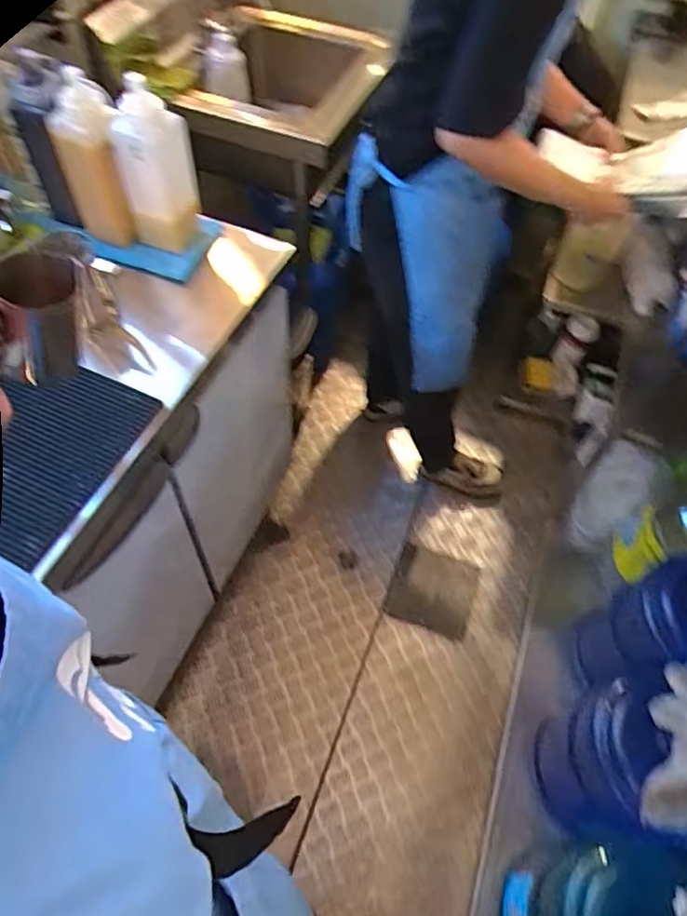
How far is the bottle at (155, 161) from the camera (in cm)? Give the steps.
Edge pixels: (131, 71), (175, 252)
Real size ≈ 26.3 cm
Apparent size = √((175 - 131)² + (252 - 71)²) = 186 px
Focal length ≈ 590 px
Distance from the camera = focal length · real size / apparent size = 590 · 26.3 / 186 = 83.4 cm
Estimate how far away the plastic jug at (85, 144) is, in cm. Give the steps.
Edge pixels: (72, 66), (102, 241)
Real size ≈ 24.9 cm
Apparent size = √((102 - 72)² + (241 - 66)²) = 178 px
Distance from the camera = focal length · real size / apparent size = 590 · 24.9 / 178 = 82.5 cm
